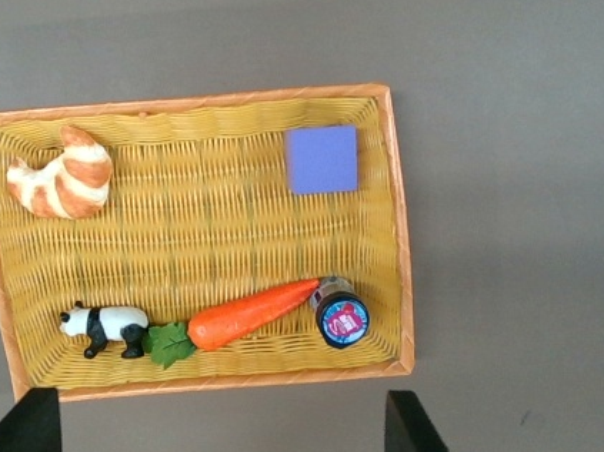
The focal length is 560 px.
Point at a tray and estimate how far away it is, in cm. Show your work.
Pixel: (193, 243)
Edge pixels: (182, 100), (205, 389)
Size in the image = sqrt((205 - 182)^2 + (389 - 100)^2) = 290 px
Real size: about 27.8 cm
Depth = focal length * real size / size in the image = 560 * 27.8 / 290 = 53.7 cm
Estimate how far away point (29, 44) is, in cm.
56.2
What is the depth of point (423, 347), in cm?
60.7
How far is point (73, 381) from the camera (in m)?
0.554
